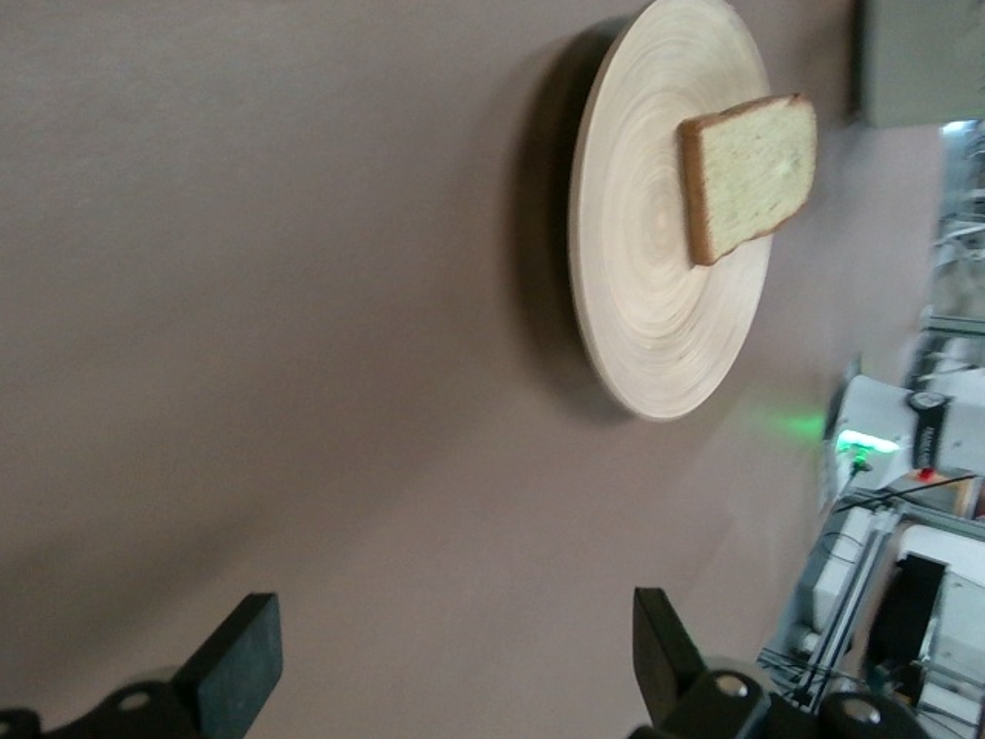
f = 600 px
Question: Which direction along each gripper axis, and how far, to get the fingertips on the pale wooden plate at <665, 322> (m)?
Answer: right by 0.147; up by 0.077; forward by 0.331

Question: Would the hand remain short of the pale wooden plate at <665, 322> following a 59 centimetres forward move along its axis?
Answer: no

